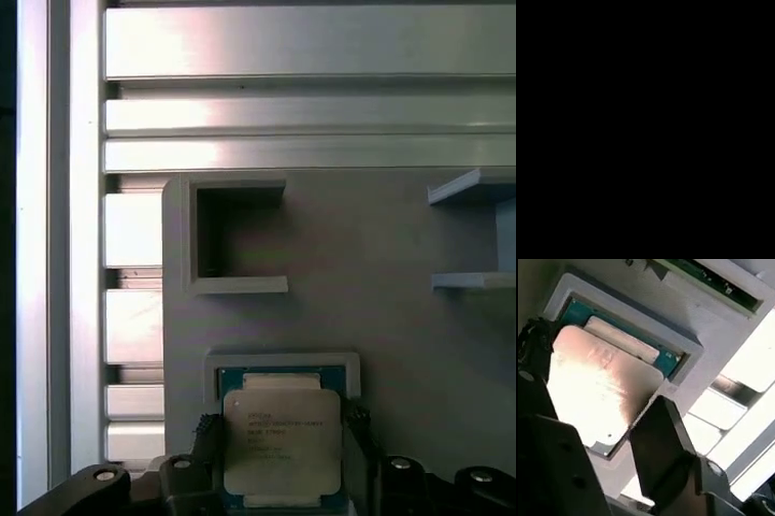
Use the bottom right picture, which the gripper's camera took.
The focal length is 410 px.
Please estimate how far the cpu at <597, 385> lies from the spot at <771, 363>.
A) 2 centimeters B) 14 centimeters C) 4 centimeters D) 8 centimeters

D) 8 centimeters

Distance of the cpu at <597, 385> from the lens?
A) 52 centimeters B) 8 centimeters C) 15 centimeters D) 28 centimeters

C) 15 centimeters

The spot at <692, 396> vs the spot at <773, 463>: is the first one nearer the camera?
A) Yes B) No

A) Yes

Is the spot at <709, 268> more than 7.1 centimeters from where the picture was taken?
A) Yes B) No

A) Yes

